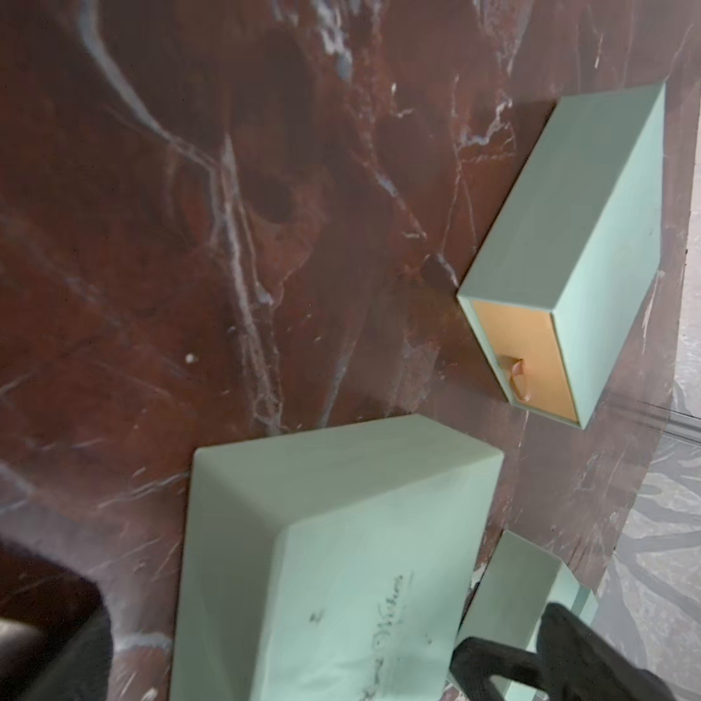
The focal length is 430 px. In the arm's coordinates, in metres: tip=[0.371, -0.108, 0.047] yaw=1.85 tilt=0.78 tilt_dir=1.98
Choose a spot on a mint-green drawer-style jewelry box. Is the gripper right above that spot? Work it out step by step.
Mint-green drawer-style jewelry box: pixel (558, 281)
Going straight down, the gripper lands at: (323, 627)
Offset right in the image ≈ 0.104 m
Offset up in the image ≈ 0.059 m
Image right, in the arm's axes = (cos(yaw), sin(yaw)) = (cos(1.85), sin(1.85)) = (-0.276, 0.961)
Image up, in the arm's axes = (-sin(yaw), cos(yaw)) = (-0.961, -0.276)
Move = offset right * image right + offset up * image up = 0.104 * (-0.276, 0.961) + 0.059 * (-0.961, -0.276) = (-0.085, 0.084) m
New position = tip + move = (0.371, -0.108) + (-0.085, 0.084) = (0.286, -0.024) m
Length of the move = sqrt((-0.085)^2 + 0.084^2) = 0.120 m
Lined up (within 0.02 m)? 0.120 >= 0.02, so no
